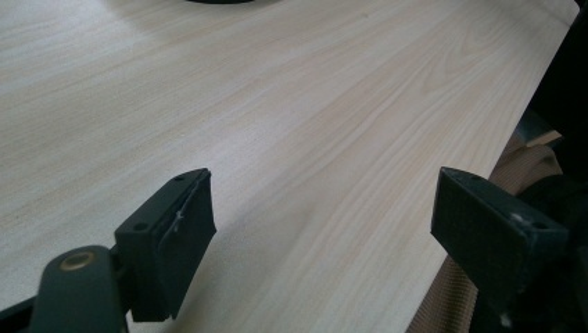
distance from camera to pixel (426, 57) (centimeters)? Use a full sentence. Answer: From where the picture was taken, pixel (426, 57) is about 24.8 cm away.
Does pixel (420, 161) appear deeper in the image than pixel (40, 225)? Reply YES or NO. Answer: YES.
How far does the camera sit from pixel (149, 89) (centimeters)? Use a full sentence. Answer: Pixel (149, 89) sits 15.5 cm from the camera.
